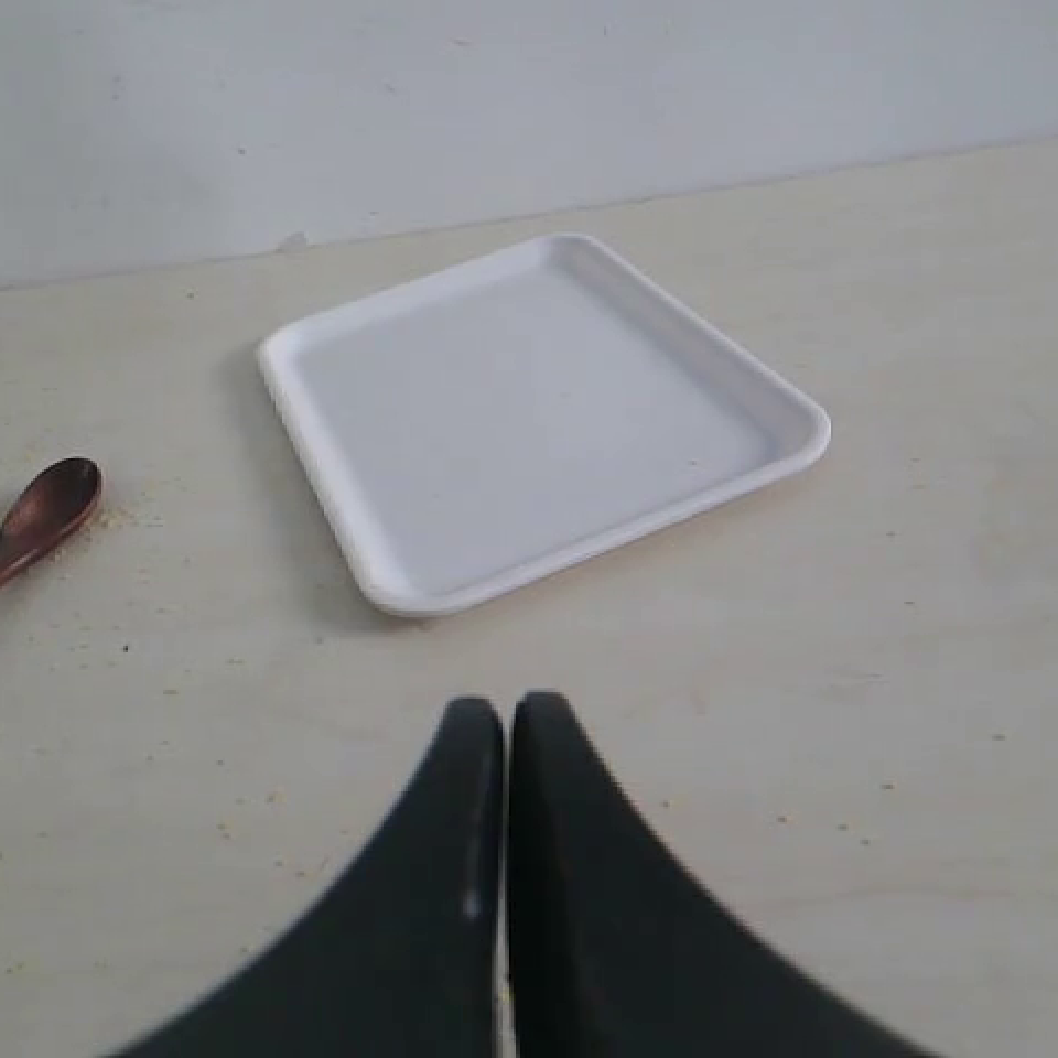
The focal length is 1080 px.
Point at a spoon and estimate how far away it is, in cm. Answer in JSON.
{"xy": [58, 501], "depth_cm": 47.6}
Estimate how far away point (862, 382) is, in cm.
46.3
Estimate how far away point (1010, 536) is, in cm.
37.5
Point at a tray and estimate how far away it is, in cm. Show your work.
Location: (503, 417)
Opposite edges: (316, 492), (713, 329)
Size in pixels = sqrt((713 - 316)**2 + (492 - 329)**2) = 429 px
Physical size ~ 19.6 cm
Distance = focal length * physical size / size in pixels = 1080 * 19.6 / 429 = 49.3 cm
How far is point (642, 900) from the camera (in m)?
0.078
